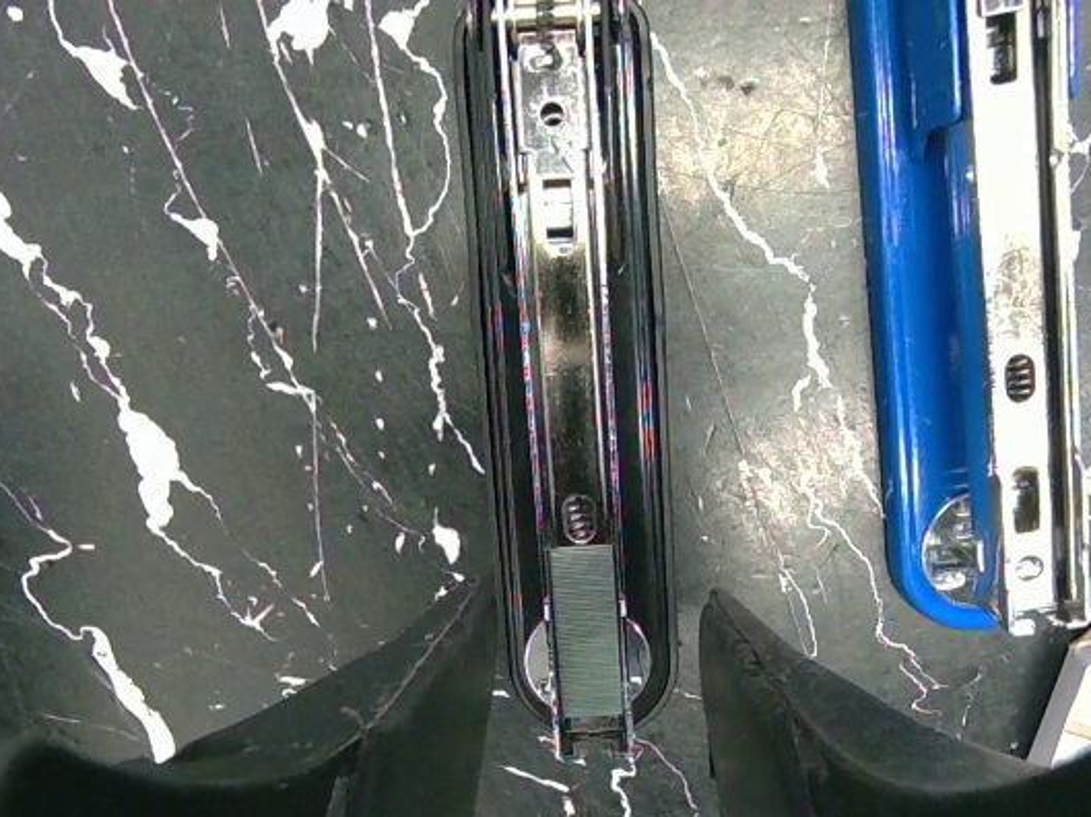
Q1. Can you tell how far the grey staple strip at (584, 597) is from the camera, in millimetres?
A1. about 157 millimetres

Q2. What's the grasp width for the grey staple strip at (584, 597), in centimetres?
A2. about 1.2 centimetres

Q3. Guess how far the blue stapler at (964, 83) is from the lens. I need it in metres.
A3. about 0.135 metres

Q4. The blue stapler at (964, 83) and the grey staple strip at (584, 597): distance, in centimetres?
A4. about 11.2 centimetres

